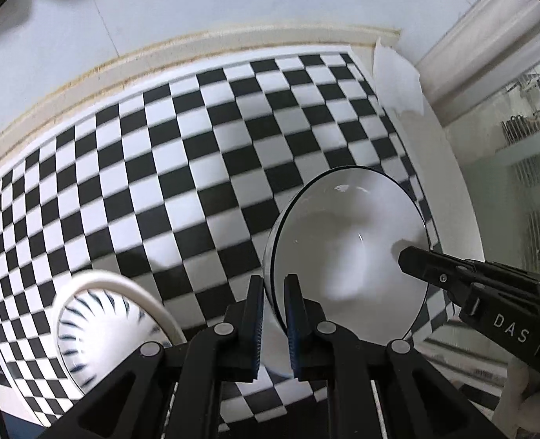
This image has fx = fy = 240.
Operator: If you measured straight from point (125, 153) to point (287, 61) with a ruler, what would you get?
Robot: ~29.3 cm.
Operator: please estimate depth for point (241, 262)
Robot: ~28.1 cm.
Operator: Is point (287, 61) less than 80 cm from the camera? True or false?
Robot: True.
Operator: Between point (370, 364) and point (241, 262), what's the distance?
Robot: ~23.0 cm.
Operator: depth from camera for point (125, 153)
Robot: ~27.9 cm.
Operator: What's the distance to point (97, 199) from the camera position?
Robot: ~26.5 cm.
